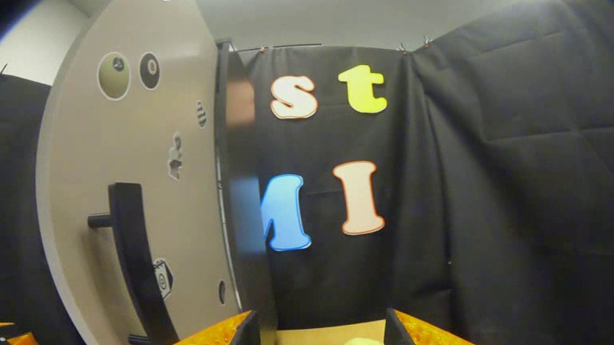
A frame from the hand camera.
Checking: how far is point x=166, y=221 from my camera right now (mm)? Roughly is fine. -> 230 millimeters
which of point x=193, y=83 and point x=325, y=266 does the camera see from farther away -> point x=325, y=266
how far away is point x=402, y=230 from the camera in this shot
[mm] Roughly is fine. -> 922 millimeters
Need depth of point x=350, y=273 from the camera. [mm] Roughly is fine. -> 884 millimeters
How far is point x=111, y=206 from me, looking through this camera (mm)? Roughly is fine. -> 115 millimeters
